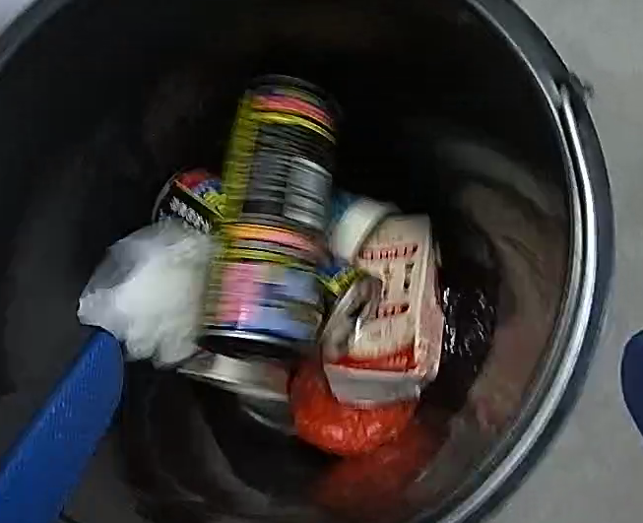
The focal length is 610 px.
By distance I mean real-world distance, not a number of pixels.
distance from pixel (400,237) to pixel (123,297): 6 inches.
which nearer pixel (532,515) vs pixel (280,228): Pixel (280,228).
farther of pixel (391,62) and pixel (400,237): Pixel (400,237).
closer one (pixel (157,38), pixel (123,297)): Pixel (157,38).
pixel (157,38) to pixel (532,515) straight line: 30 inches.
